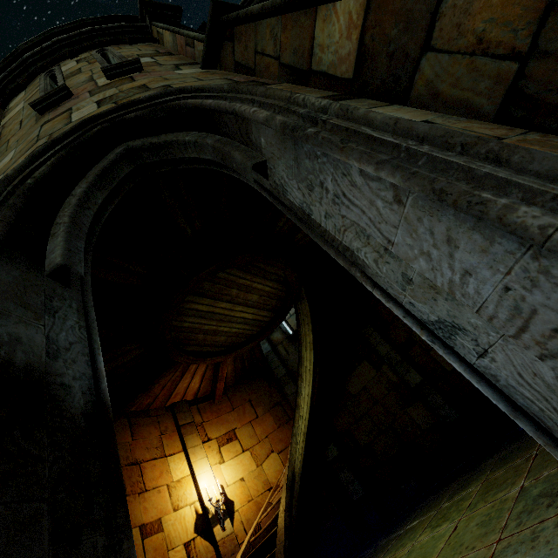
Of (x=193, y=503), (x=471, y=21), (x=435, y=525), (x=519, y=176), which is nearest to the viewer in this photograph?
(x=519, y=176)

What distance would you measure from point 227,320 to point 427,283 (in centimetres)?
648

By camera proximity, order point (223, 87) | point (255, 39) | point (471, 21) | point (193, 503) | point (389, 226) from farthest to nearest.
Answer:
point (193, 503) > point (255, 39) > point (223, 87) > point (471, 21) > point (389, 226)

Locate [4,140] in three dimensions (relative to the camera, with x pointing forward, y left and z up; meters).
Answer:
(3.95, 3.88, 1.96)

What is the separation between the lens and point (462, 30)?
142cm

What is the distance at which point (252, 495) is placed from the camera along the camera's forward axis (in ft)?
25.4

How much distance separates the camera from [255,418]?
935 cm

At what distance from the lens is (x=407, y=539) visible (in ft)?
16.7

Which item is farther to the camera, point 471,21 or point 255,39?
point 255,39

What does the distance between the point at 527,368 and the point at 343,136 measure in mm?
1122

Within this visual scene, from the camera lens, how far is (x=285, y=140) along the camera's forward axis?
61.4 inches

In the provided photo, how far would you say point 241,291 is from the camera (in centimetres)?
678

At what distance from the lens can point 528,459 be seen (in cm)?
417

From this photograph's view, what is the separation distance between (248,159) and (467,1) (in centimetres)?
136

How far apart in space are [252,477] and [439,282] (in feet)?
30.1

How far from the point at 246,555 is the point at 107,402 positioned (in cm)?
768

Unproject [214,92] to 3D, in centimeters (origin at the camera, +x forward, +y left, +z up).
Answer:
(211, 48, 141)

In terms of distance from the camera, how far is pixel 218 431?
8.82m

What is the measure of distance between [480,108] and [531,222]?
3.78 ft

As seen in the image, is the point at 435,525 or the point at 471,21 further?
the point at 435,525

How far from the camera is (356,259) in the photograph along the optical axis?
4.79ft

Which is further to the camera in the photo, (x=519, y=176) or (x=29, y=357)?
(x=29, y=357)

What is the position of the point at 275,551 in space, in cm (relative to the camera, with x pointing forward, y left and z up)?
(512, 7, -500)
